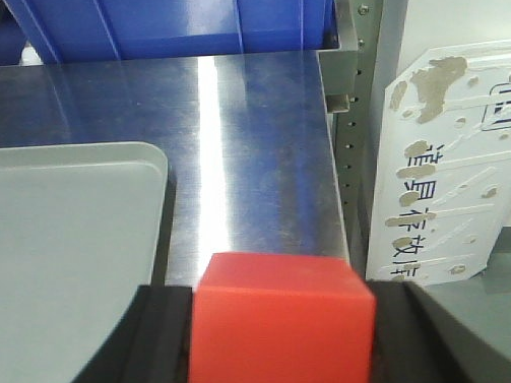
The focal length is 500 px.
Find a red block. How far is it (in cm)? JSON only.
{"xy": [281, 349], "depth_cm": 8.5}
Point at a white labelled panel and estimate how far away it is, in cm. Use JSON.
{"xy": [473, 173], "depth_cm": 98.1}
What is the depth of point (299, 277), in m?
0.095
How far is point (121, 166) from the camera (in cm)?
42.5
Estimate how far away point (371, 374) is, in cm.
8.4
